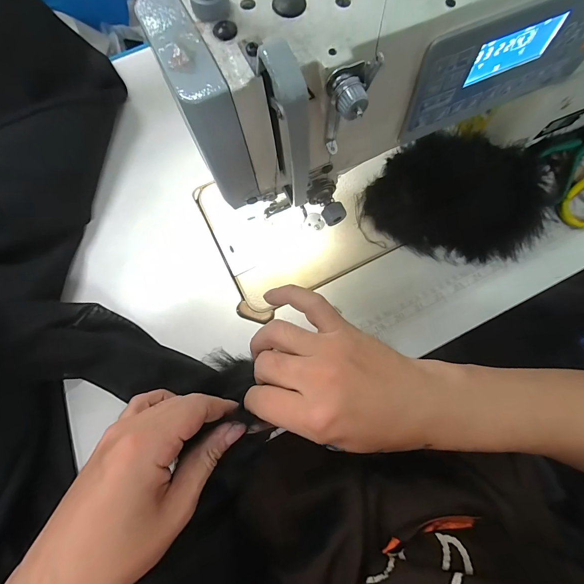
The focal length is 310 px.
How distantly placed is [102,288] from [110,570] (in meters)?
0.27

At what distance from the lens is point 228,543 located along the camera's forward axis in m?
0.37

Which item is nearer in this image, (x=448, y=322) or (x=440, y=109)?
(x=440, y=109)

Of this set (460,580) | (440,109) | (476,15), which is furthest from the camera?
(460,580)

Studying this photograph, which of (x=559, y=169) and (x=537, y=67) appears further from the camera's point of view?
(x=559, y=169)

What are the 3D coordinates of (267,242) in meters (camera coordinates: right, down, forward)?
(-0.029, -0.060, 0.370)

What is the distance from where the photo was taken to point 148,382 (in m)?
0.31

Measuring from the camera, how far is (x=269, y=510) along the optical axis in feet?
1.20

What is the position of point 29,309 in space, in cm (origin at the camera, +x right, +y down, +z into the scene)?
(-25.7, 1.6, 31.3)

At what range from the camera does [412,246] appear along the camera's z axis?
35.9 centimetres

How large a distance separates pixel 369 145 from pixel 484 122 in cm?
21.3

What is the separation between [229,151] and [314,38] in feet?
0.23

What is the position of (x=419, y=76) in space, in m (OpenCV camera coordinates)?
(0.073, -0.125, 0.177)

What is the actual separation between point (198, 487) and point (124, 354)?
0.17 meters

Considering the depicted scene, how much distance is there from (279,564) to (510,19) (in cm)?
51.1

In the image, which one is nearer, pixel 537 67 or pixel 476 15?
pixel 476 15

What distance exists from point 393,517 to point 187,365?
312 mm

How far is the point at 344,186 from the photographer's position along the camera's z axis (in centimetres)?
37.8

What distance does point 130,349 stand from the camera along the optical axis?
0.33m

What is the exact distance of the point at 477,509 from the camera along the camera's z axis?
1.229 ft

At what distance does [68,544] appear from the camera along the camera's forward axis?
0.545 ft

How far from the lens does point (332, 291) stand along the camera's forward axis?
0.35 meters

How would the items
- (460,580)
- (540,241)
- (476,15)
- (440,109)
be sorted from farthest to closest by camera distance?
1. (540,241)
2. (460,580)
3. (440,109)
4. (476,15)
